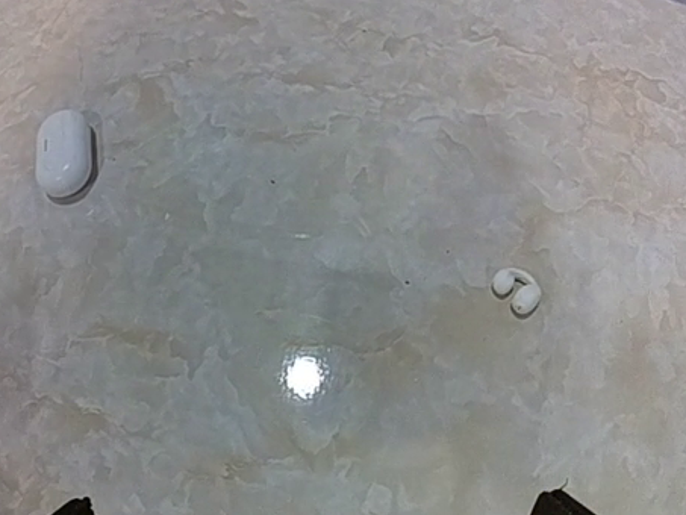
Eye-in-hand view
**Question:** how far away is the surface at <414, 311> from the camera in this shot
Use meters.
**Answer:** From the lens, the surface at <414, 311> is about 0.272 meters away.

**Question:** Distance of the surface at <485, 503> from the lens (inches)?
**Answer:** The surface at <485, 503> sits 9.2 inches from the camera.

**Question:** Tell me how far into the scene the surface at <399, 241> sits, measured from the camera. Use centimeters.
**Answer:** The depth of the surface at <399, 241> is 28.8 centimeters.

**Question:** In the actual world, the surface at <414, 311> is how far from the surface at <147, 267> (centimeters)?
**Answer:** The surface at <414, 311> and the surface at <147, 267> sit about 15.3 centimeters from each other.

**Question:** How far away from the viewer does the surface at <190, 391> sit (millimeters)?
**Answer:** The surface at <190, 391> has a depth from the camera of 257 millimeters.

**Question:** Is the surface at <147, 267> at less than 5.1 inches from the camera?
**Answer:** no

